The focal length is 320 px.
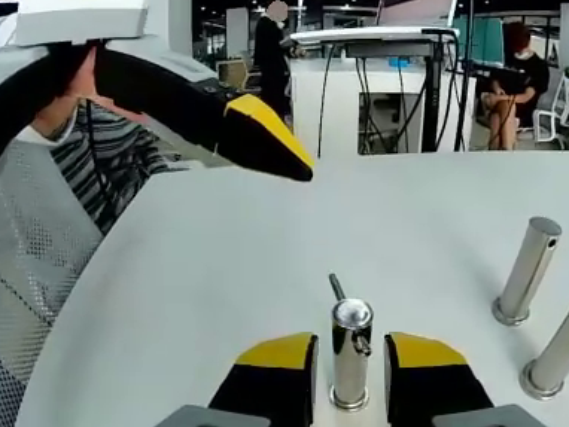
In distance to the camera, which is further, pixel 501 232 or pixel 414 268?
pixel 501 232

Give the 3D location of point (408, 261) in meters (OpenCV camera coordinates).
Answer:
(0.087, 0.035, 0.208)

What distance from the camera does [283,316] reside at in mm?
178

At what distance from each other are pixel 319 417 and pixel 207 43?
209.53 inches

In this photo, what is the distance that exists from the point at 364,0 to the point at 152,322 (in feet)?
17.612

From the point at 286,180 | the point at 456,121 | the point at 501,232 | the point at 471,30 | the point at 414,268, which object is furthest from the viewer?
the point at 456,121

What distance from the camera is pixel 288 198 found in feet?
1.009

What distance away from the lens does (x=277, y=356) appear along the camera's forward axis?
92mm

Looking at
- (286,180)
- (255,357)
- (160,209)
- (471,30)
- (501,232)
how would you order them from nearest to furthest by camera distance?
(255,357) < (501,232) < (160,209) < (286,180) < (471,30)

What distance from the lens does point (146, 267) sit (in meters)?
0.227

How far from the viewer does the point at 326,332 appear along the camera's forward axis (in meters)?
0.165

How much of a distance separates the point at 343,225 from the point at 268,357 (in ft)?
0.589

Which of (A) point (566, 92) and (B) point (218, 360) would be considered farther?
(A) point (566, 92)

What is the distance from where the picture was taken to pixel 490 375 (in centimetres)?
11.9

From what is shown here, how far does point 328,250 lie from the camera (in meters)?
0.229

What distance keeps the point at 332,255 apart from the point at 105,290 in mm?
173

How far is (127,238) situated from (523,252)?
0.298m

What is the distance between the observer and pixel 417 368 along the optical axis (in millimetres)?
78

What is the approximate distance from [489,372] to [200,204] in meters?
0.280

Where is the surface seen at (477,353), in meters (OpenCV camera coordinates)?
(0.099, 0.077, 0.133)

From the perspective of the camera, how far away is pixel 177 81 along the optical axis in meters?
0.131

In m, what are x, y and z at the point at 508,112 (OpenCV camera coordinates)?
(1.367, -0.625, 1.517)

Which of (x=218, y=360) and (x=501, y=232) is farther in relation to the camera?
(x=501, y=232)
